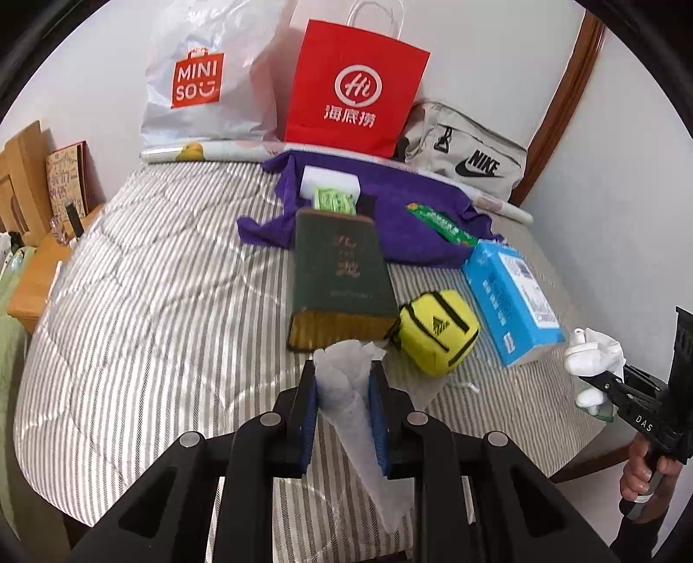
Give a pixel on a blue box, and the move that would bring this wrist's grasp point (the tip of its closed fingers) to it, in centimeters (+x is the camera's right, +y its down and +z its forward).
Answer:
(511, 303), offset (19.0, -3.2, 12.6)

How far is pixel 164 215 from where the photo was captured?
274mm

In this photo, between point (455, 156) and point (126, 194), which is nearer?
point (126, 194)

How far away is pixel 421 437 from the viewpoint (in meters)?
0.070

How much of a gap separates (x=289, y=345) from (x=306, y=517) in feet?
0.445

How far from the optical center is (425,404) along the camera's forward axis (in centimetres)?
21.7

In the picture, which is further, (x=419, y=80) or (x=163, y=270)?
(x=419, y=80)

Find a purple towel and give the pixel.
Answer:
(397,231)

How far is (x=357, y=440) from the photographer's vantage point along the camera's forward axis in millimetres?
103

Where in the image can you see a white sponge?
(329, 182)

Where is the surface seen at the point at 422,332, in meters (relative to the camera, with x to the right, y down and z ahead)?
(0.073, 0.029, 0.235)

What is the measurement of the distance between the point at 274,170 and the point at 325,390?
0.371 m

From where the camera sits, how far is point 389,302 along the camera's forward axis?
0.193 metres

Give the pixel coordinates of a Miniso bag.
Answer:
(204, 78)

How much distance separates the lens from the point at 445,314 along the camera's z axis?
0.263 metres

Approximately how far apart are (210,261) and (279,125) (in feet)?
1.171

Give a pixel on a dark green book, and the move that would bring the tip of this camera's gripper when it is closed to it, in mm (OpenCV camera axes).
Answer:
(338, 277), offset (-3, -52, 62)

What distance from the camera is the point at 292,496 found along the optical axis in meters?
0.148

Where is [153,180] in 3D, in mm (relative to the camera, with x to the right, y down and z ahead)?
(-297, -190, 310)

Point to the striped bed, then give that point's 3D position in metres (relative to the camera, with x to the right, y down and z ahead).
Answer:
(152, 303), at (-0.179, 0.003, 0.205)

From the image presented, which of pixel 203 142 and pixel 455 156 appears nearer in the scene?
pixel 203 142

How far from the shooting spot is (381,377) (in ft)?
0.346

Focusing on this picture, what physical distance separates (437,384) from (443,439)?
17.9 centimetres
